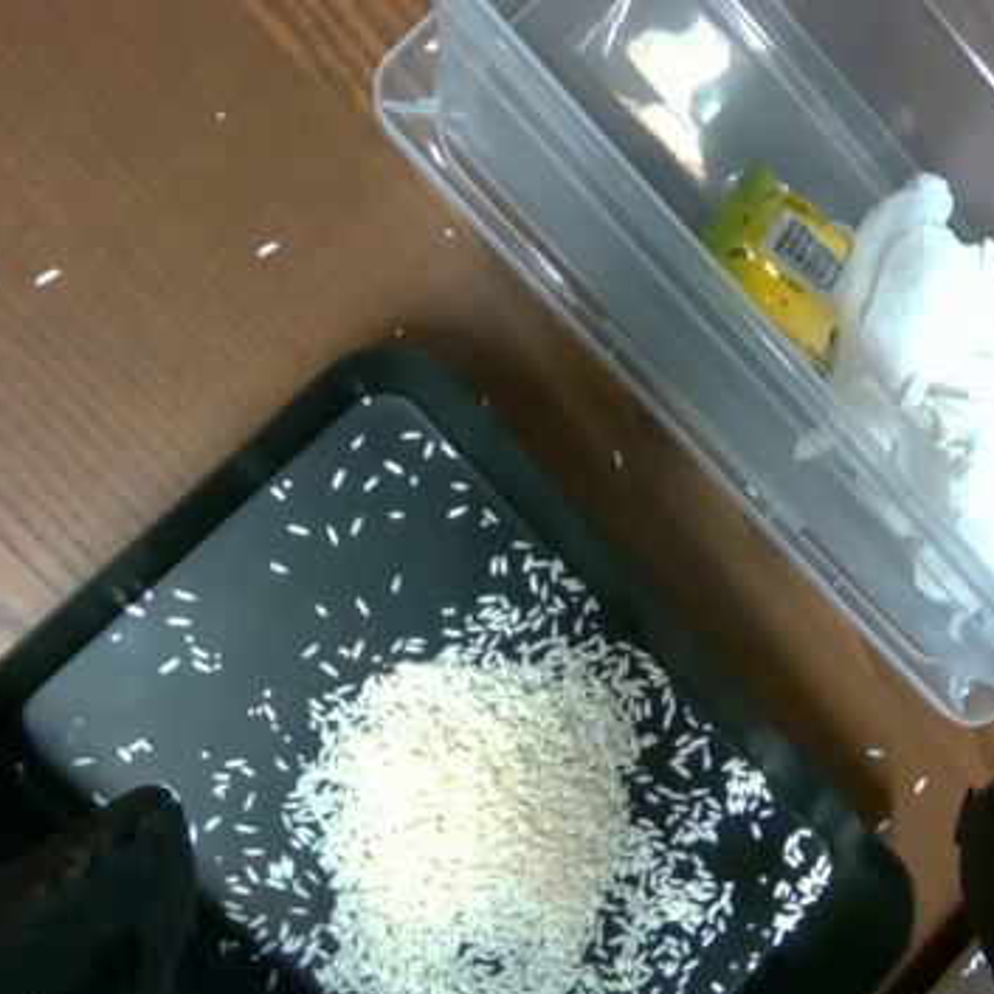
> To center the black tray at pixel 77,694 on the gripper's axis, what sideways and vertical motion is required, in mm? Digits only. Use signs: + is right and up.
(-152, -103)
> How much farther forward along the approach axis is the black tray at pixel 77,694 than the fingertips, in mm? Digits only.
156
